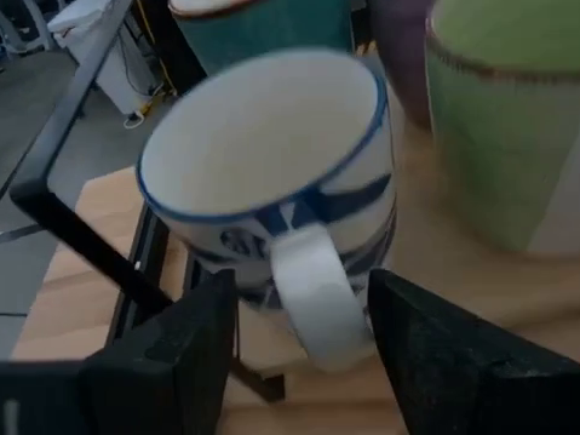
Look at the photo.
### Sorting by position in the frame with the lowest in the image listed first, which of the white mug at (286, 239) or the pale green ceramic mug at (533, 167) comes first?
The white mug.

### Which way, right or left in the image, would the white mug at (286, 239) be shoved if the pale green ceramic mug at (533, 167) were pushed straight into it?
Left.

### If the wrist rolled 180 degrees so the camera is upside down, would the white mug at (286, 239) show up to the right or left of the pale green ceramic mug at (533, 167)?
Right.

